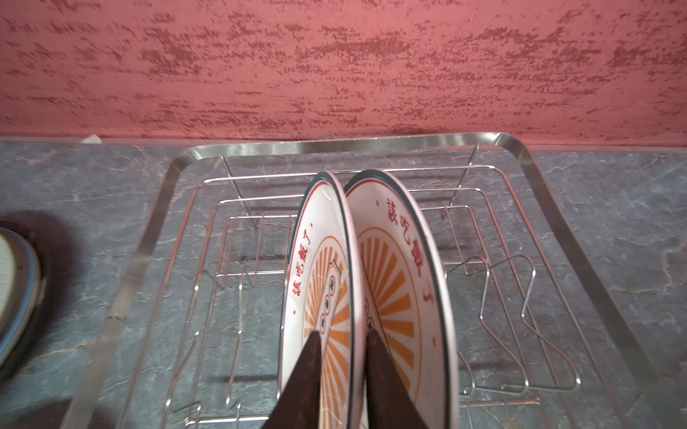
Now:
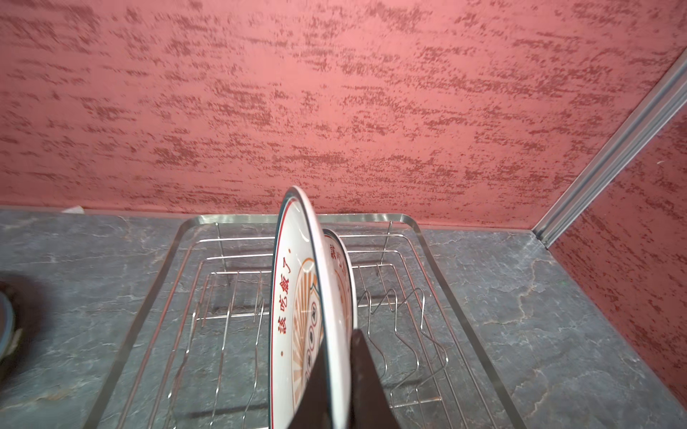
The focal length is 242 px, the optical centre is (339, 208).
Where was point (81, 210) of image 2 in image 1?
[98, 140]
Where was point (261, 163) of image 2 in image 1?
[281, 62]
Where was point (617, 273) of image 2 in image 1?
out of view
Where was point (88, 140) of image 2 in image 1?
[62, 46]
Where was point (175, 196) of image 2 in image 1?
[188, 118]
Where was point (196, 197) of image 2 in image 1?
[211, 118]
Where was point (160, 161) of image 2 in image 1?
[155, 70]
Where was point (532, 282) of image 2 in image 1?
[686, 232]
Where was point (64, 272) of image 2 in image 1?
[88, 211]
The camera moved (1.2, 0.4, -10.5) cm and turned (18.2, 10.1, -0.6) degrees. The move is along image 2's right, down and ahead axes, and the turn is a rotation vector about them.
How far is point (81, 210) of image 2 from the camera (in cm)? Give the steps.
Match in image 1: (98, 140)
Lens distortion: small
With the camera's turn undone = (98, 140) rotated by (-18.2, -10.1, 0.6) degrees = (10, 209)
Shift in x = 10 − 81 = -71 px
Pixels from centre = 10 − 339 = -329 px
Depth = (focal length × move right − pixels from centre × move ahead) / shift = (242 × 1.2 − (-329) × (-10.5)) / (-71) = (290.4 − 3454.5) / (-71) = -3164.1 / (-71) = 44.6 cm
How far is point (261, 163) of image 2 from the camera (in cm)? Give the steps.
Match in image 1: (281, 62)
Lens distortion: small, but non-square pixels can throw off triangulation
Depth by eye ≈ 41.4 cm
